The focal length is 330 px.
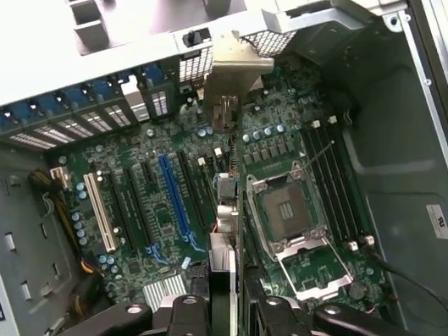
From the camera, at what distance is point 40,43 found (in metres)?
0.375

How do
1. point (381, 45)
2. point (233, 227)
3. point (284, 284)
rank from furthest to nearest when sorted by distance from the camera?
point (284, 284) > point (381, 45) > point (233, 227)

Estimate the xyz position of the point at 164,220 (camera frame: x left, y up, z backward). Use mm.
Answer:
(66, -58, -365)

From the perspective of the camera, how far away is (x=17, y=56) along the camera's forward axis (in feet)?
1.217

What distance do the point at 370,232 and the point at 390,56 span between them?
20.3cm

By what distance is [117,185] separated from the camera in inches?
14.11

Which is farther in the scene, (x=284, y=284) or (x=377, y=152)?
(x=284, y=284)

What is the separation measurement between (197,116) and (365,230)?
0.772 feet

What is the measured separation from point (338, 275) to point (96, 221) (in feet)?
0.918

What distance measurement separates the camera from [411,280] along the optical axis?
0.334m

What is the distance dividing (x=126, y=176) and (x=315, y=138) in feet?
0.715

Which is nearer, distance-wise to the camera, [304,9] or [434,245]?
[304,9]

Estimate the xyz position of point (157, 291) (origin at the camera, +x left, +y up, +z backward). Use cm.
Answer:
(7.1, -13.4, -35.2)

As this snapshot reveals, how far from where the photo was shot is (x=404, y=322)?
38.6 cm

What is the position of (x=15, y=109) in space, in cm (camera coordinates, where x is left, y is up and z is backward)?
(15.3, 4.3, -23.6)

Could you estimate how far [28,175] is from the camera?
0.298m

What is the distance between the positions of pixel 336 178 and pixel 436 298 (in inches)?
5.94

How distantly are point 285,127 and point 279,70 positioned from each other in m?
0.065

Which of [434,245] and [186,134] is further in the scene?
[186,134]

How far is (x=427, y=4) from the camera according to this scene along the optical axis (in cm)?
45.5

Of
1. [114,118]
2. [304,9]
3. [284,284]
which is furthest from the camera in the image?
[284,284]

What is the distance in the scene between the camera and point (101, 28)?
356 mm

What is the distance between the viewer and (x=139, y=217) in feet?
1.174
